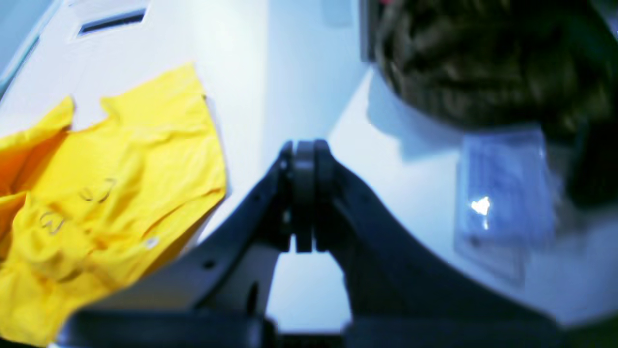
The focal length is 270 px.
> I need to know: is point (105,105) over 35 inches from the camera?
no
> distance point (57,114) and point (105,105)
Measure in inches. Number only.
3.8
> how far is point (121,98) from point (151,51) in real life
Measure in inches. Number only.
4.7
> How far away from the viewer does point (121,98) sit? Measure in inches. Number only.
18.6
